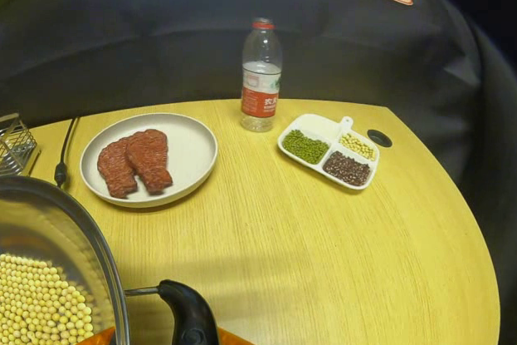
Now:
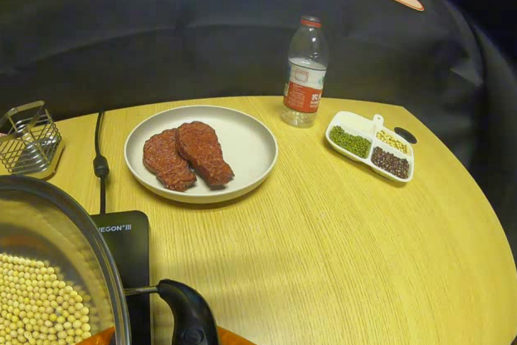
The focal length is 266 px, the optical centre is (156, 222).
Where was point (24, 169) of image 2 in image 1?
[3, 173]
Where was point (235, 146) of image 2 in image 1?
[180, 153]
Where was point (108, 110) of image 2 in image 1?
[82, 116]
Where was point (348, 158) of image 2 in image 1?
[298, 164]
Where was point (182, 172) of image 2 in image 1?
[126, 179]
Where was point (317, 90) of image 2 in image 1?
[270, 94]
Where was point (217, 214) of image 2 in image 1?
[151, 219]
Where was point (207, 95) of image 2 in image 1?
[174, 100]
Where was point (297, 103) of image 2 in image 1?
[251, 108]
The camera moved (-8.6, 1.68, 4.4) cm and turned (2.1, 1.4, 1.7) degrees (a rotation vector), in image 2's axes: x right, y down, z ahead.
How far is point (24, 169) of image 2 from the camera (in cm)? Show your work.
In image 1: (3, 173)
Lens distortion: too large to triangulate
Estimated depth ≈ 37.0 cm
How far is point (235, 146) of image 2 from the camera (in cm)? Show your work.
In image 1: (180, 153)
Lens distortion: too large to triangulate
Estimated depth ≈ 35.9 cm
